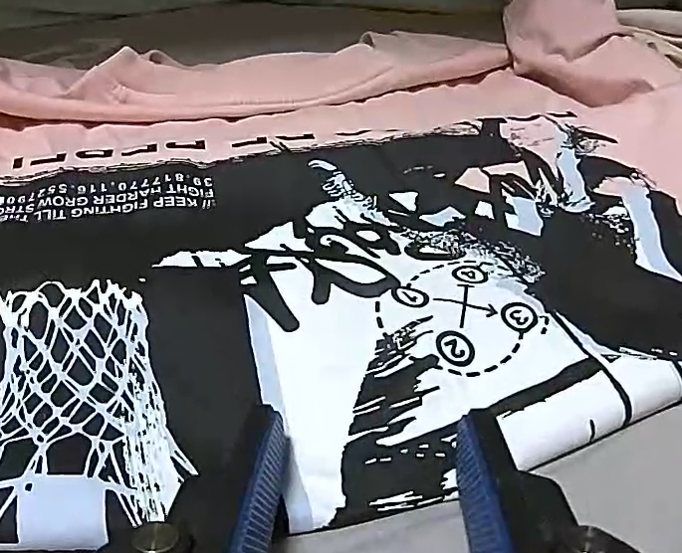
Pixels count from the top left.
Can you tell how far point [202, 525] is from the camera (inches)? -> 3.2
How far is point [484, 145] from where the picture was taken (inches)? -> 8.6
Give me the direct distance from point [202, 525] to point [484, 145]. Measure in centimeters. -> 17.5
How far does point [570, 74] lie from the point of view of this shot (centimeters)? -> 29.8
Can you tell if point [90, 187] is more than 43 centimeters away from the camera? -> nope
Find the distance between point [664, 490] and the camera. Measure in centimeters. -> 11.2
